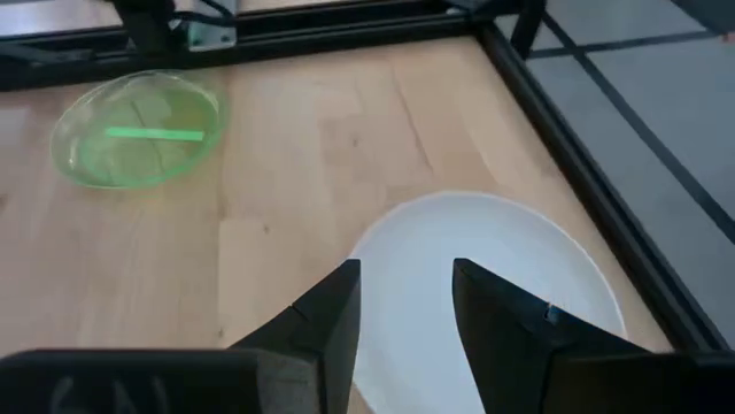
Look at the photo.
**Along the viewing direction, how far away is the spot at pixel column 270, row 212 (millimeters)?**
303 millimeters

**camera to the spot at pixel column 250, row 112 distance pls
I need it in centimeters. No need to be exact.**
37 centimeters

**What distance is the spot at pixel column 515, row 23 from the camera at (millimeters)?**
435 millimeters

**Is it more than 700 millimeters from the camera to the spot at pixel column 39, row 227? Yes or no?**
no

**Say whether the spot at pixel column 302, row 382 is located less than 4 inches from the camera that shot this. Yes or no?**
yes

